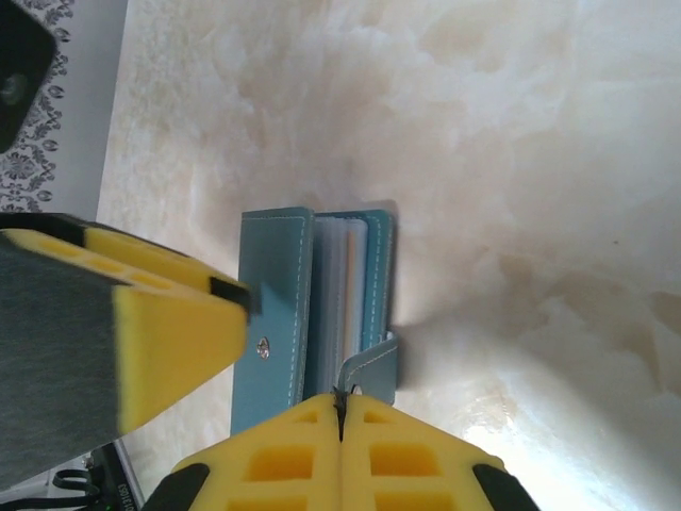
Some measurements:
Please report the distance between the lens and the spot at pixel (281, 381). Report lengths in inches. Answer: It's 5.6 inches away.
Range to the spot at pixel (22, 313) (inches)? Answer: It's about 3.5 inches away.
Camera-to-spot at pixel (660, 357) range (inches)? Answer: Depth: 3.5 inches.
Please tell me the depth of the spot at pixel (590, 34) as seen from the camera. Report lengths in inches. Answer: Its depth is about 4.0 inches.
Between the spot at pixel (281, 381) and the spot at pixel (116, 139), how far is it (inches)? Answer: The distance is about 15.0 inches.
